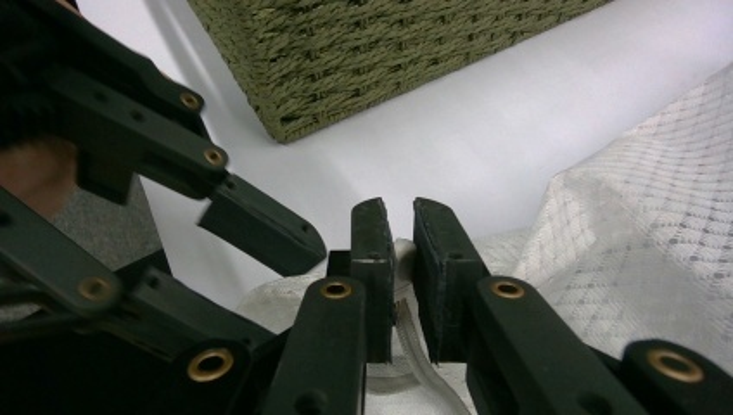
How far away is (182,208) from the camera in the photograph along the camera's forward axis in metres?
0.206

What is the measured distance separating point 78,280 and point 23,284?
1.0 centimetres

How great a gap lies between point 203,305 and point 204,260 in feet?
0.301

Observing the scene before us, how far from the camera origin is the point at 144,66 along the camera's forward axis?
12.1 centimetres

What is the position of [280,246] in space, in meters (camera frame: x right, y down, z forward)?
(-0.031, 0.014, 0.137)

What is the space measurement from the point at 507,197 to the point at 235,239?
142 mm

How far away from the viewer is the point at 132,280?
97 millimetres

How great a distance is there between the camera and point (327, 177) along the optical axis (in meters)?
0.216

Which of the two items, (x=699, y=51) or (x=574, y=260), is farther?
(x=699, y=51)

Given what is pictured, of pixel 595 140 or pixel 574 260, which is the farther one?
pixel 595 140

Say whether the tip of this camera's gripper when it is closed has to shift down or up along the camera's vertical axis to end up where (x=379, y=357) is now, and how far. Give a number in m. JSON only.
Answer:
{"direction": "down", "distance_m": 0.024}

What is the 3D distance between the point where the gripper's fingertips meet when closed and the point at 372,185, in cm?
10.1

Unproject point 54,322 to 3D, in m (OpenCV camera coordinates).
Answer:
(-0.071, 0.026, 0.085)

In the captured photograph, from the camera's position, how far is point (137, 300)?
0.094 m

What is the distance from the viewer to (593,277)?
177 millimetres

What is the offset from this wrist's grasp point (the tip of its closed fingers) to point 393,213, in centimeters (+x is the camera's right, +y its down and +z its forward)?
(0.6, -0.3, 9.0)

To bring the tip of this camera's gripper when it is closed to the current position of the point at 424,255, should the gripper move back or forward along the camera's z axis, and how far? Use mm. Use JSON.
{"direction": "back", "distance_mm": 29}

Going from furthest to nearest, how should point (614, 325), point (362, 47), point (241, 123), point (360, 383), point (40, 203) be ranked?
point (241, 123), point (362, 47), point (614, 325), point (40, 203), point (360, 383)

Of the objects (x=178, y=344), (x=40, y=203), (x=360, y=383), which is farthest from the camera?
(x=40, y=203)

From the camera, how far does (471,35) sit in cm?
24.1

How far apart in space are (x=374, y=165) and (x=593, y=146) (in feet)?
0.427

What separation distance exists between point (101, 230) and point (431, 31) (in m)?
1.027

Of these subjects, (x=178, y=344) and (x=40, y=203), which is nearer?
(x=178, y=344)

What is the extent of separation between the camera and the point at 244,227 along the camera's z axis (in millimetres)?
134

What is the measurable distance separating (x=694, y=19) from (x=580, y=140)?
0.166 meters

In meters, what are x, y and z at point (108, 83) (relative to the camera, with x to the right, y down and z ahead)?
(-0.081, -0.039, 0.117)

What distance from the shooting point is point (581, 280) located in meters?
0.178
